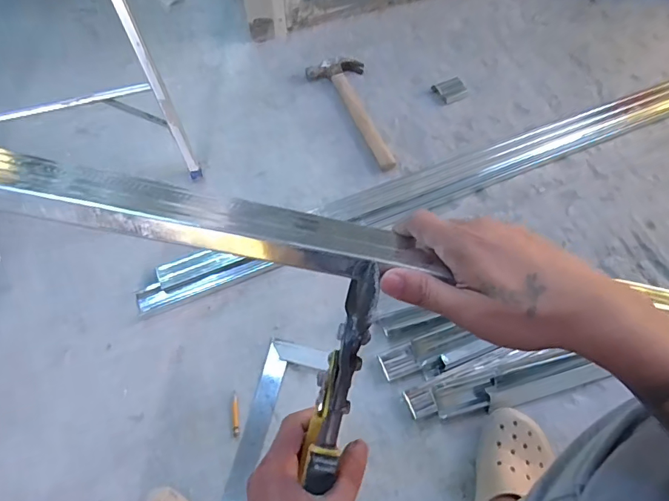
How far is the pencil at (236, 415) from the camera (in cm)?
73.7
